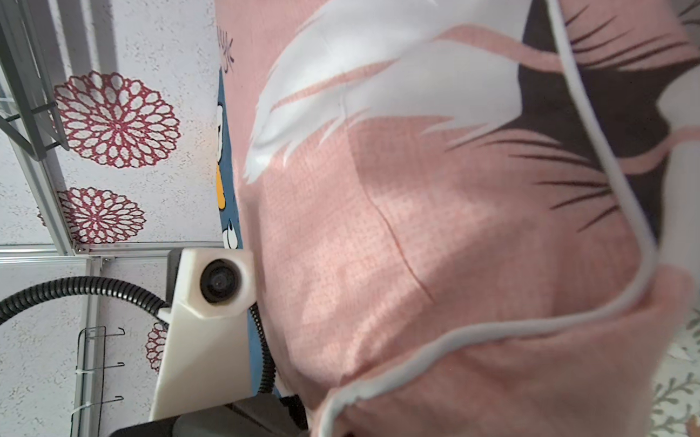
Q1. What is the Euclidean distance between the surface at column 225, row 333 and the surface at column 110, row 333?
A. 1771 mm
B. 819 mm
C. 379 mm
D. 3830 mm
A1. B

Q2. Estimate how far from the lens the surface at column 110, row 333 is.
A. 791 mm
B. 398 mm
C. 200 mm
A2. A

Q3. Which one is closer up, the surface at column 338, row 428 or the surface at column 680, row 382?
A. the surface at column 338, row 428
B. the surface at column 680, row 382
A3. A

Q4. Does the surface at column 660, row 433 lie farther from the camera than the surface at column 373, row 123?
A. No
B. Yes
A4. B

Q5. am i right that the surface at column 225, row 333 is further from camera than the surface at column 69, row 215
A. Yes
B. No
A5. B

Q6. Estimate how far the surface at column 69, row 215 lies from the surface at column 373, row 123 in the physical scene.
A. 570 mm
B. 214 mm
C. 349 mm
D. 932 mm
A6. D

